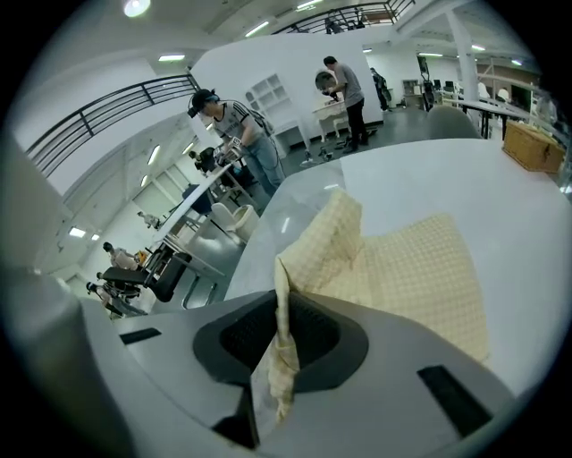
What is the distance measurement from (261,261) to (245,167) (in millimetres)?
2617

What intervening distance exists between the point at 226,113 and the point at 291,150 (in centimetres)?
275.9

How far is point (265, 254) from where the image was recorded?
261 millimetres

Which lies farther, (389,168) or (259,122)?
(259,122)

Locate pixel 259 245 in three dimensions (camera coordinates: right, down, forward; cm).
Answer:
(-5.8, 4.3, 28.5)

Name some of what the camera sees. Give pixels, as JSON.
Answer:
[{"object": "fabric", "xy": [420, 269]}]

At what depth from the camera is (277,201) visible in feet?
1.216

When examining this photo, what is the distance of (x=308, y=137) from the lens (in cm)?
305.1

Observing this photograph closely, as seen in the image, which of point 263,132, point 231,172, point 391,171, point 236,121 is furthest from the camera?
point 231,172

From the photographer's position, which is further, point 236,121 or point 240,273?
point 236,121

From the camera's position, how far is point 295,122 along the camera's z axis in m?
2.563

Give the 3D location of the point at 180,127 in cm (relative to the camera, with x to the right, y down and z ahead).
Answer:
(-325.7, -301.1, 293.3)

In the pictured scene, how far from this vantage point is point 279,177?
1.388 metres

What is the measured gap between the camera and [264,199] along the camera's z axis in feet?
7.031

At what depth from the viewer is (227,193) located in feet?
5.729

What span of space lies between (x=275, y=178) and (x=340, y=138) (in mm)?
2224

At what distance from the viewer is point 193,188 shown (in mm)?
1700

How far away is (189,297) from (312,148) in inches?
137.00
